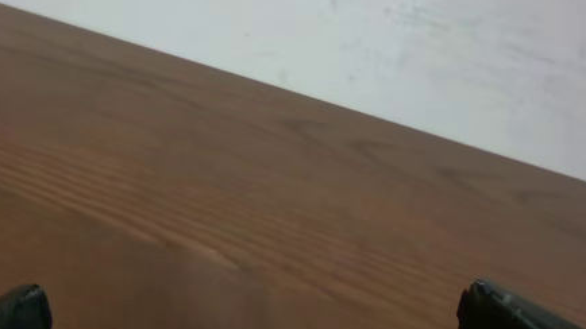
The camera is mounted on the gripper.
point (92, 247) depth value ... 30.0 cm
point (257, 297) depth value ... 30.9 cm
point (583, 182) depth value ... 63.8 cm
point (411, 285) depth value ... 36.7 cm
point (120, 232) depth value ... 32.0 cm
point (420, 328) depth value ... 33.3 cm
